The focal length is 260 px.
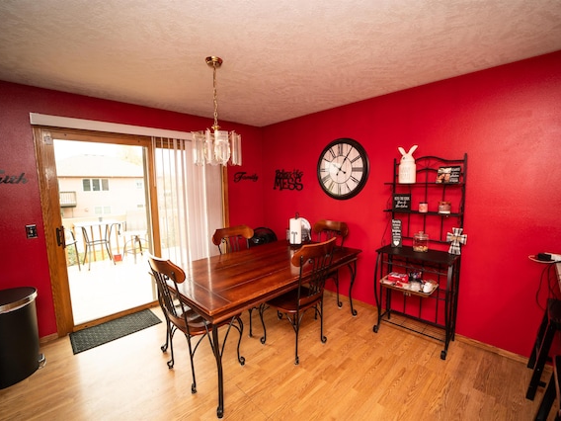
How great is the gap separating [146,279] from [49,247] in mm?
1868

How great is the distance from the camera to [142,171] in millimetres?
3141

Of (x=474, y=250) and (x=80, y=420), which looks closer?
(x=80, y=420)

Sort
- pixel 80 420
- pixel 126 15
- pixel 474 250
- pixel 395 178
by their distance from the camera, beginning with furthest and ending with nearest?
pixel 395 178 → pixel 474 250 → pixel 80 420 → pixel 126 15

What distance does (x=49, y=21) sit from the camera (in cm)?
145

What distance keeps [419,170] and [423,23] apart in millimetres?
1333

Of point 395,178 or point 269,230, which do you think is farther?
point 269,230

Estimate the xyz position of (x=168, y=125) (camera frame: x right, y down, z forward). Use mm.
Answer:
(-1339, -1027, 3157)

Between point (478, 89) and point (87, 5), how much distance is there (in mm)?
2704

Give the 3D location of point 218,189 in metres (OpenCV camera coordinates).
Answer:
(-0.85, -0.29, 3.61)

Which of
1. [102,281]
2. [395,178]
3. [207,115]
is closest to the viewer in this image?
[395,178]

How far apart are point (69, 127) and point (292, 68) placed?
218 centimetres

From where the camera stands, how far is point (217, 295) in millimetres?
1757

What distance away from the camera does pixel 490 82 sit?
6.52ft

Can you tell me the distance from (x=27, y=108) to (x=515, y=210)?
4208 millimetres

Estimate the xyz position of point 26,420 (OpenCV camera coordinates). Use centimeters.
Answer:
(-162, 134, 172)

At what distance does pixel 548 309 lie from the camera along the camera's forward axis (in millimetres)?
1624

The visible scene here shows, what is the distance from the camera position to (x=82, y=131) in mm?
2636

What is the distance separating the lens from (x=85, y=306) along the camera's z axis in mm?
3333

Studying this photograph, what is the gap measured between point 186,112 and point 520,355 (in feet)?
13.5

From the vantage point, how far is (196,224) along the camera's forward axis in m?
3.43

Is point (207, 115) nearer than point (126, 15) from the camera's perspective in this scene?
No

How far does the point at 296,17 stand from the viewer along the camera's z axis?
140 centimetres
